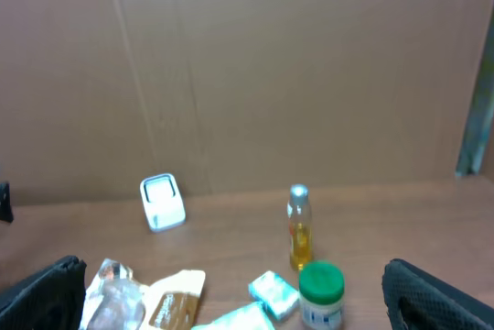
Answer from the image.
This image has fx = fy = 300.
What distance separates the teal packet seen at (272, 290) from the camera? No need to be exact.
0.49 meters.
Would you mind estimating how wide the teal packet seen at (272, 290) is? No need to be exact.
0.05 meters.
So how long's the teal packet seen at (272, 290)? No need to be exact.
0.08 meters.
